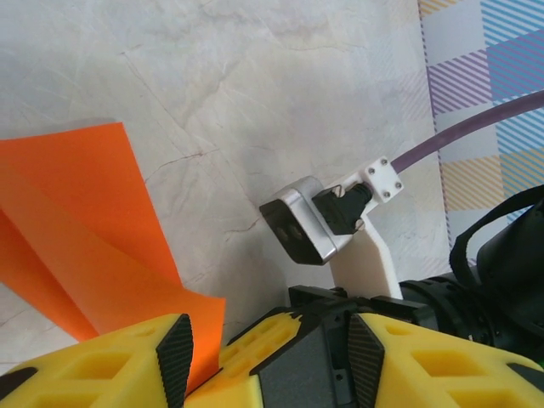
> Exercise: find the lateral displacement from the fingertips to the orange paper sheet at [86, 255]. Roughly is fine. Tell me briefly.
It comes to 69 mm to the left.
> After a 10 mm push forward along its pointing axis, is the end effector still shy of the orange paper sheet at [86, 255]?
yes
